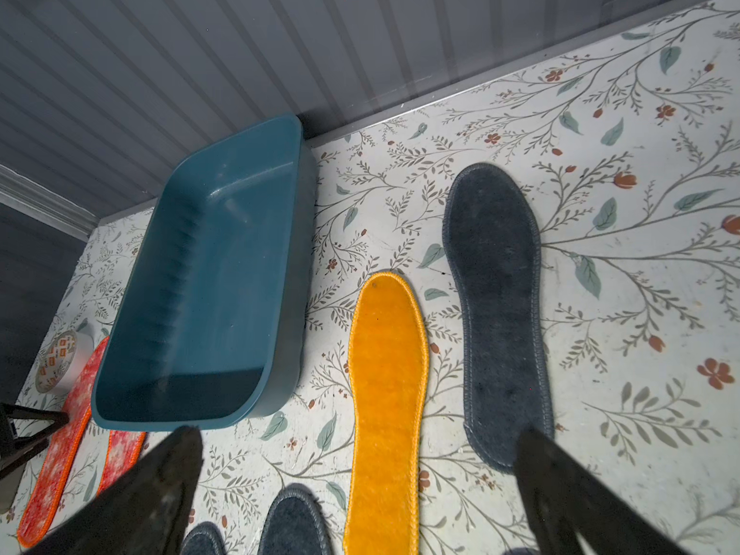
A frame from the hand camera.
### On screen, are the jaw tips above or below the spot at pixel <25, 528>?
Above

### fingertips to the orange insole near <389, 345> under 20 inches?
Yes

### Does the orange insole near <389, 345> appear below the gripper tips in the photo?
No

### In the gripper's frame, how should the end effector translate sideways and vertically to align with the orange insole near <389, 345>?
Right: 1.0 inches / down: 4.4 inches

